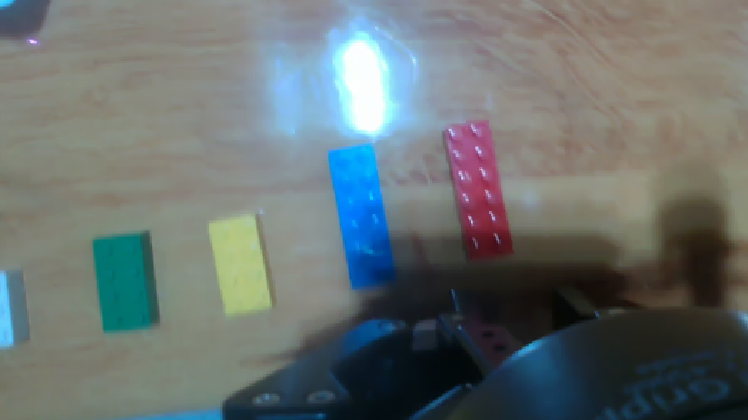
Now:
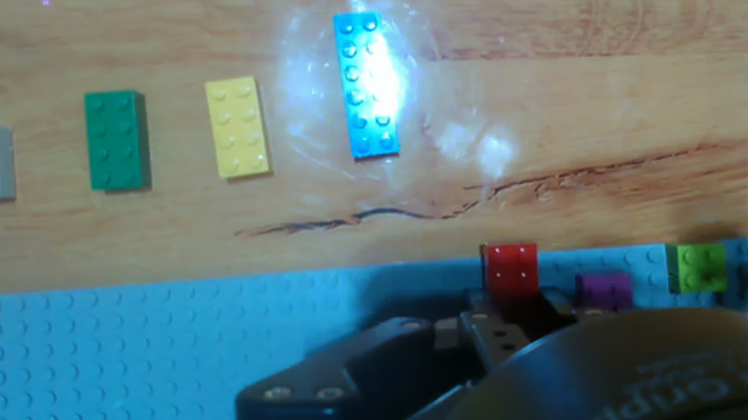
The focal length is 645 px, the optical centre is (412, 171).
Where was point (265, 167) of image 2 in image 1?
[268, 302]
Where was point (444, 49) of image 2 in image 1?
[433, 172]
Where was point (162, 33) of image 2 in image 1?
[163, 171]
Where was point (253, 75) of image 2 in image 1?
[253, 209]
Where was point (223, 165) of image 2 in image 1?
[228, 301]
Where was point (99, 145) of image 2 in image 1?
[108, 287]
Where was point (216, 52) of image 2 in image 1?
[216, 186]
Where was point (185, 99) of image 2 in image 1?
[188, 233]
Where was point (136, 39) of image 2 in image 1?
[139, 178]
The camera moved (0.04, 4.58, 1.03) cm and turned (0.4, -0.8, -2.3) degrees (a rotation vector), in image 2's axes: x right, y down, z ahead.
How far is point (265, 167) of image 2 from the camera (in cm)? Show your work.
Same point in image 1: (268, 302)
Lens distortion: small
Without the rotation = (268, 302) rotated by (-0.4, 0.8, 2.3) degrees = (272, 301)
Shift in y = 301 - 167 = 134 px
Pixels from centre = 301 - 171 = 130 px
Depth = (focal length × move down - pixels from centre × move ahead) / shift = (645 × 4.58 - 130 × 1.03) / 134 = (2954.1 - 133.9) / 134 = 2820.2 / 134 = 21.0 cm
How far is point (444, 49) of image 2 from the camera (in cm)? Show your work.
Same point in image 1: (433, 172)
Lens distortion: small
Without the rotation = (433, 172) rotated by (-0.4, 0.8, 2.3) degrees = (442, 178)
Shift in y = 178 - 49 = 129 px
Pixels from centre = 178 - 171 = 7 px
Depth = (focal length × move down - pixels from centre × move ahead) / shift = (645 × 4.58 - 7 × 1.03) / 129 = (2954.1 - 7.21) / 129 = 2946.89 / 129 = 22.8 cm
